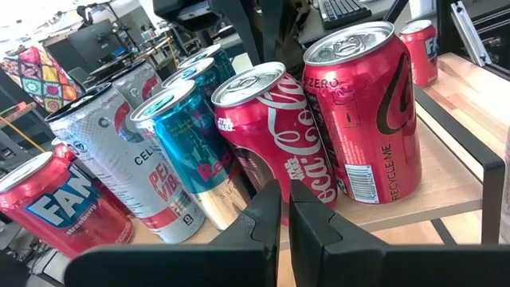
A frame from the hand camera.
[request] Any idea how wide the canned beverage at (x=356, y=75) is in mm?
[reply] approximately 61mm
[request] Identify the one closer to the camera: the red can at (x=52, y=202) or the canned beverage at (x=356, y=75).
[reply] the canned beverage
[request] Need to know how long the canned beverage at (x=356, y=75) is before moving on. I need it in mm.
[reply] approximately 123mm
